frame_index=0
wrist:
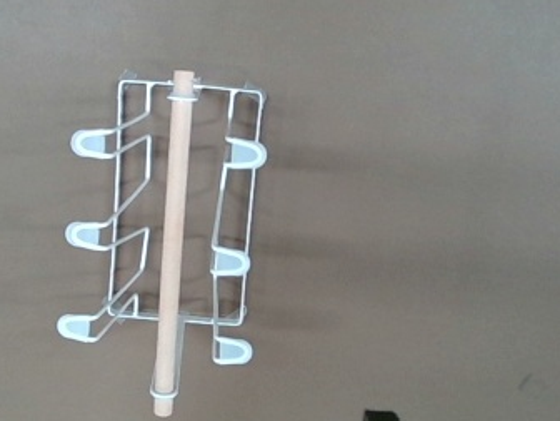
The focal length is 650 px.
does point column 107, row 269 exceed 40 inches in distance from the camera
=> No
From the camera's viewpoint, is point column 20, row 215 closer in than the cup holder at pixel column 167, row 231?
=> No
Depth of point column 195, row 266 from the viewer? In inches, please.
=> 24.7
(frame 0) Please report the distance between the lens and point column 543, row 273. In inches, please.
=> 26.1
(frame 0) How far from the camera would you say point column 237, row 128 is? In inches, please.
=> 23.6
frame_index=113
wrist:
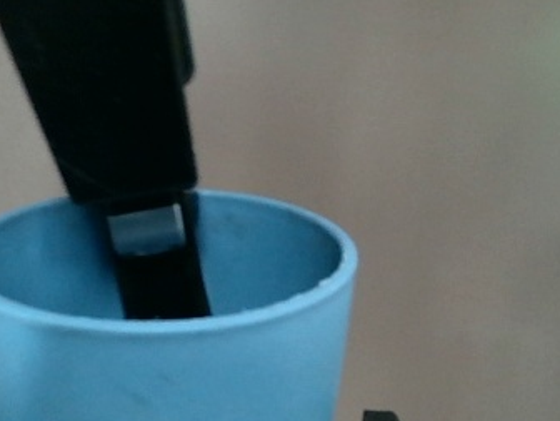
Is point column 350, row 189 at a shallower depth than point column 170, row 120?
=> No
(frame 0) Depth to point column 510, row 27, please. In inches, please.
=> 24.0
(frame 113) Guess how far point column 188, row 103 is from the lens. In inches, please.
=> 22.3
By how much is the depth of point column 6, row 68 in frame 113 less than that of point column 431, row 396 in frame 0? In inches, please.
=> 5.8
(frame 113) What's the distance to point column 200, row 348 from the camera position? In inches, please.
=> 4.6
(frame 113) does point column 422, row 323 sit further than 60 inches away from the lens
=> No
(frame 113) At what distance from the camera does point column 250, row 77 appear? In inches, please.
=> 23.0
